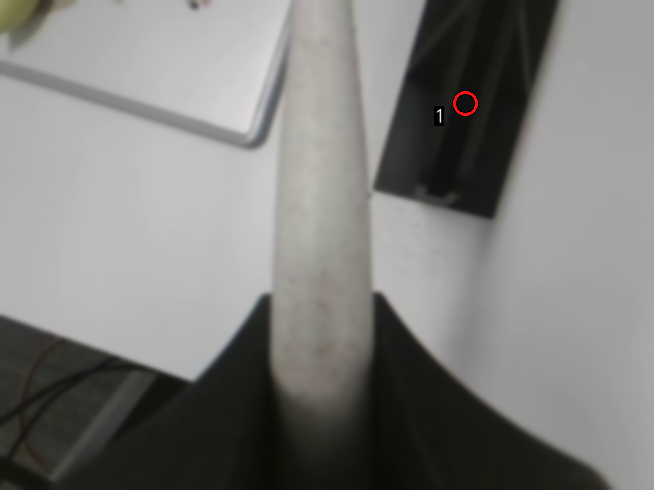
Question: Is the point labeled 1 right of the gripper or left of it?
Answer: right

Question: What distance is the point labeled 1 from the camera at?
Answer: about 8.2 inches

